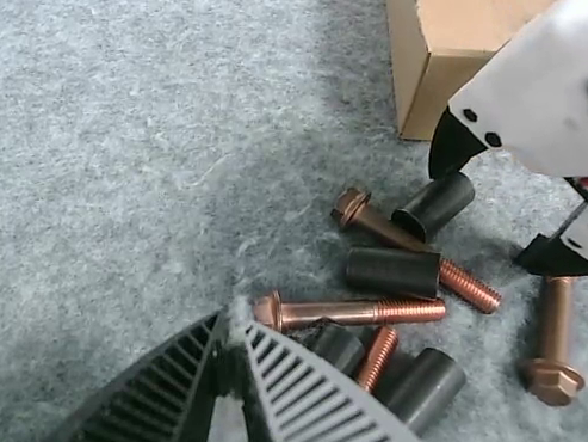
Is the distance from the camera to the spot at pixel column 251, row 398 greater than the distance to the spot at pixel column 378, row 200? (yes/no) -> no
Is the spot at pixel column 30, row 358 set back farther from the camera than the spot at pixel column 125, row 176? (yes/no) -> no
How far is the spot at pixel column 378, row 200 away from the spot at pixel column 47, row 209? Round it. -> I'd say 6 in.
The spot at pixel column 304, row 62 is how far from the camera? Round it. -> 11 in from the camera.
